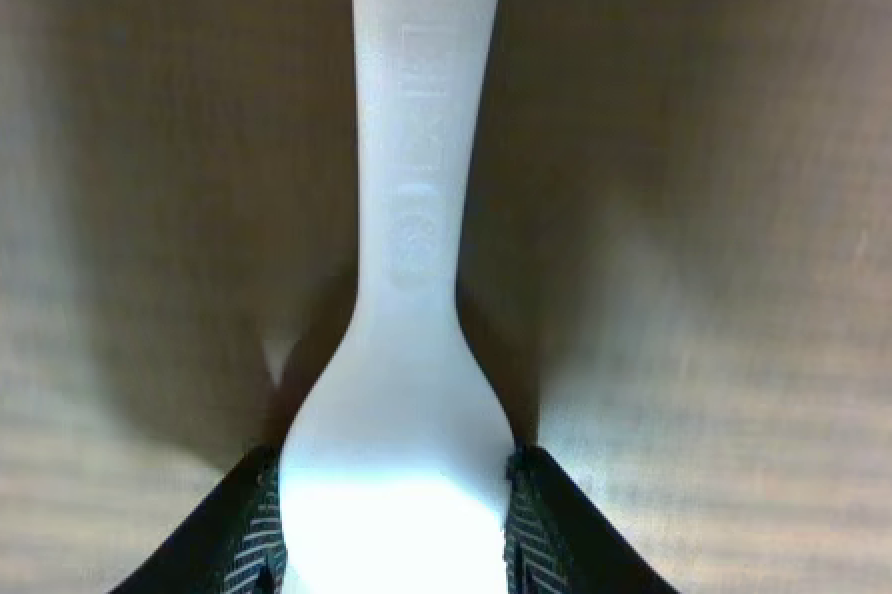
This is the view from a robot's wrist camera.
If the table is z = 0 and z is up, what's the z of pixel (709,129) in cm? 0.0
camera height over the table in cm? 7.5
